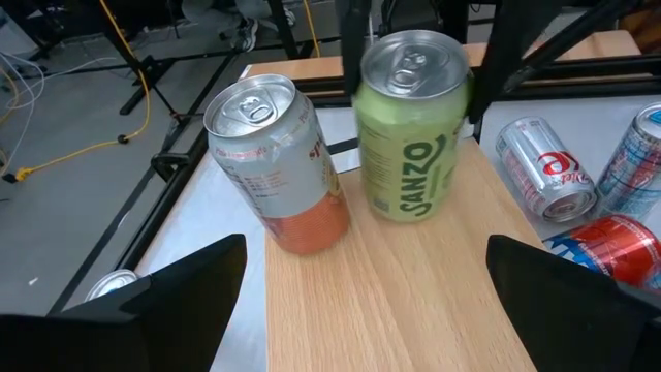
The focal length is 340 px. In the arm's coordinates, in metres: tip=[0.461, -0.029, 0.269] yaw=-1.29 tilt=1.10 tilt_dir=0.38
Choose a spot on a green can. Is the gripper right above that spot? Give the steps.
Green can: at (415, 124)
Going straight down, the gripper lands at: (394, 358)
Offset right in the picture ≈ 0.029 m
Offset up in the picture ≈ 0.084 m
Picture right, in the arm's axes = (cos(yaw), sin(yaw)) = (cos(-1.29), sin(-1.29)) = (0.277, -0.961)
Picture up, in the arm's axes = (-sin(yaw), cos(yaw)) = (0.961, 0.277)
Move = offset right · picture right + offset up · picture up = 0.029 · (0.277, -0.961) + 0.084 · (0.961, 0.277) = (0.089, -0.005) m
Target = tip + move = (0.461, -0.029) + (0.089, -0.005) = (0.550, -0.034) m
Length of the move = √(0.089² + (-0.005)²) = 0.089 m
Lined up (within 0.02 m)? 0.089 ≥ 0.02, so no
